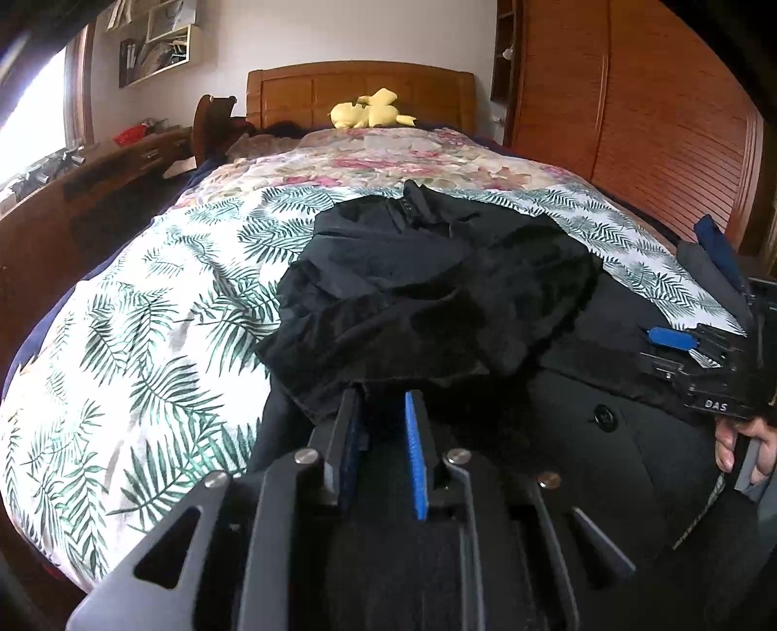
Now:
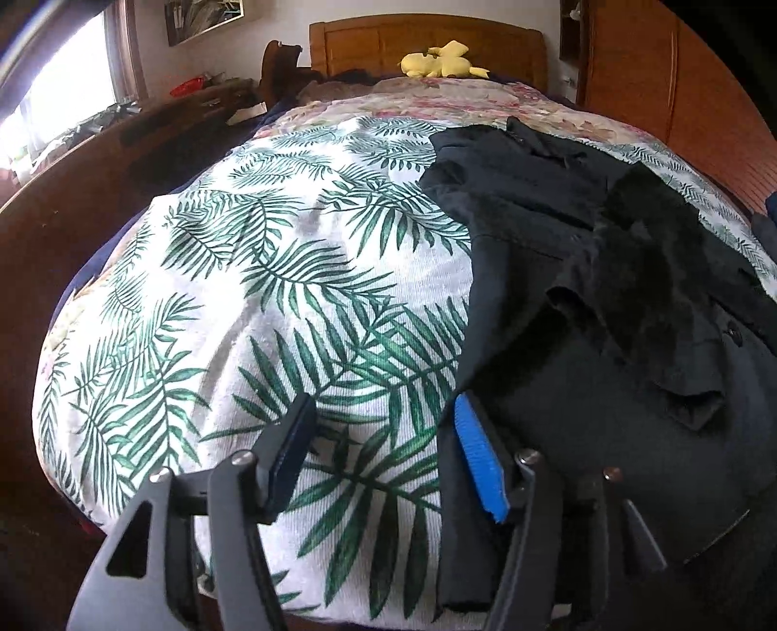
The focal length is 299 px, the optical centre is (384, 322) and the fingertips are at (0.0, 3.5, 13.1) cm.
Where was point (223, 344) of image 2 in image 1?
[116, 449]
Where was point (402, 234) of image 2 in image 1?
[235, 357]
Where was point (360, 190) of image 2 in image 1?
[221, 300]
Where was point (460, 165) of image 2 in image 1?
[315, 265]
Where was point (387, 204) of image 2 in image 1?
[236, 319]
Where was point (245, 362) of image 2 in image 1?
[127, 464]
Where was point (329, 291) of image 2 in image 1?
[176, 410]
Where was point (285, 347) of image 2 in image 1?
[150, 453]
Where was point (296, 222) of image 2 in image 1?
[169, 336]
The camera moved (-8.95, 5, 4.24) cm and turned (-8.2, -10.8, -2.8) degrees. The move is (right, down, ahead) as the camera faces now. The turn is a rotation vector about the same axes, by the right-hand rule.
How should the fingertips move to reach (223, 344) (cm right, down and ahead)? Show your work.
Same point in image 1: (116, 449)
Lens distortion: too large to triangulate
Depth ≈ 14.4 cm
Right of the camera ≈ -8.7 cm
Down from the camera ≈ 1.2 cm
Offset = (right, down, depth) − fingertips = (-8.7, 1.2, 14.4) − (0.0, 3.5, 13.1) = (-8.7, -2.3, 1.3) cm
Between the fingers? no
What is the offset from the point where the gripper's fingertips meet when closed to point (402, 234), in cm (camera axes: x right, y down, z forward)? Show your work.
Same point in image 1: (235, 357)
Lens distortion: too large to triangulate
Depth ≈ 20.5 cm
Right of the camera ≈ 1.3 cm
Down from the camera ≈ -6.2 cm
Offset = (right, down, depth) − fingertips = (1.3, -6.2, 20.5) − (0.0, 3.5, 13.1) = (1.3, -9.7, 7.4) cm
Between the fingers? no
